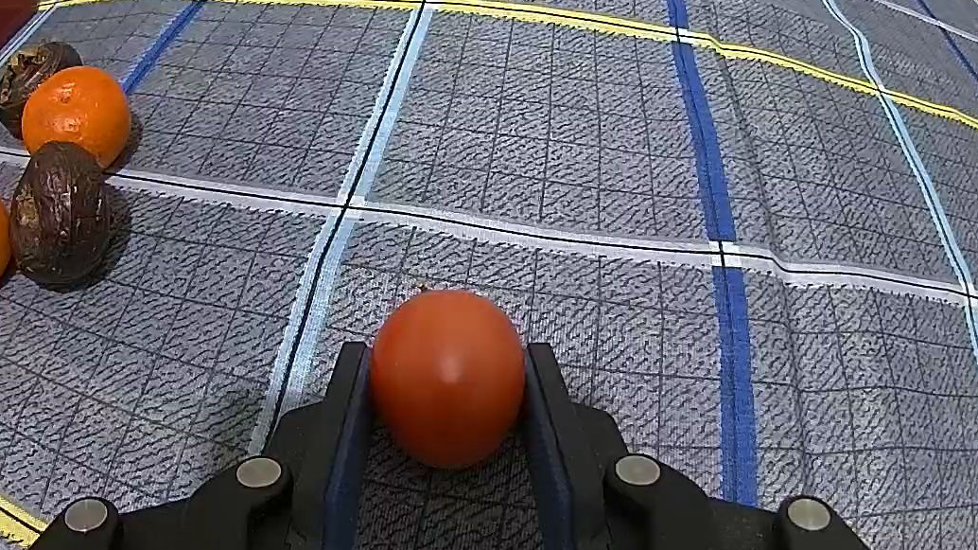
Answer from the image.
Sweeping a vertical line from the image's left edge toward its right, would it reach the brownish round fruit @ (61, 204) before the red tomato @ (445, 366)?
yes
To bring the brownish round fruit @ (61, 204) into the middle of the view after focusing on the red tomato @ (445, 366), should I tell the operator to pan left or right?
left
